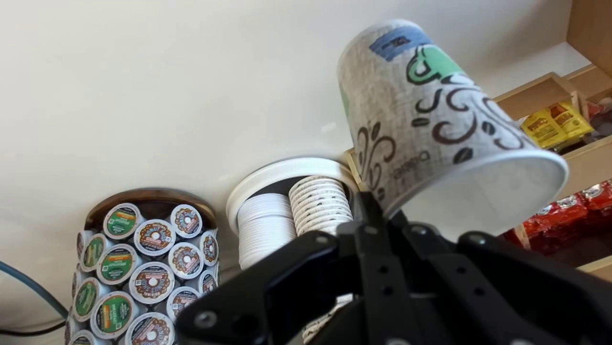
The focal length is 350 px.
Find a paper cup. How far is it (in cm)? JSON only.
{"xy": [449, 159], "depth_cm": 12.8}
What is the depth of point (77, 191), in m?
0.47
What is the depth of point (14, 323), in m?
0.73
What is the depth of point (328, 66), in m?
0.40
